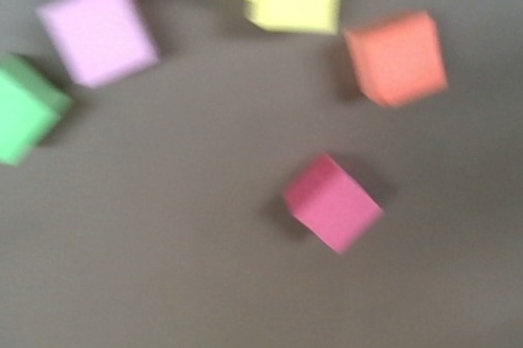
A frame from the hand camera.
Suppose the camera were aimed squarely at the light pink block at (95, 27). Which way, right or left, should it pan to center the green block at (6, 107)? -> left
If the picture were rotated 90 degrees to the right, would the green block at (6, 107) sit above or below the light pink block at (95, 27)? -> above
